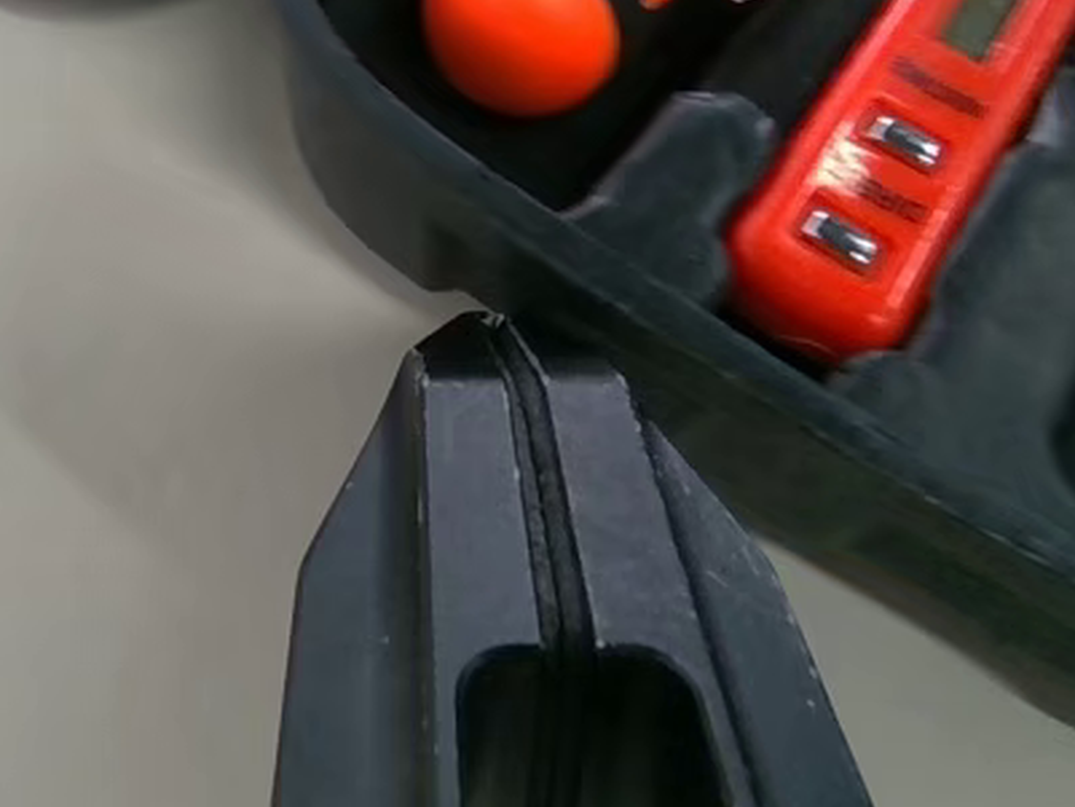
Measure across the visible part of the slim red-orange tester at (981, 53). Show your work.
Real size ≈ 1.8 cm
Opposite edges: (888, 0), (1042, 88)
Apparent size = sqrt((1042 - 888)^2 + (88 - 0)^2) = 177 px
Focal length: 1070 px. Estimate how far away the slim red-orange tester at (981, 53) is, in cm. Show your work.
Depth = focal length * real size / apparent size = 1070 * 1.8 / 177 = 10.9 cm
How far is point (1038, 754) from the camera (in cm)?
9.5
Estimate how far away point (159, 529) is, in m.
0.10
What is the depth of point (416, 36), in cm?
11.3
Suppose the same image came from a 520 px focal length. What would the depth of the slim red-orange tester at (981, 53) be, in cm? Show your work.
Depth = focal length * real size / apparent size = 520 * 1.8 / 177 = 5.3 cm
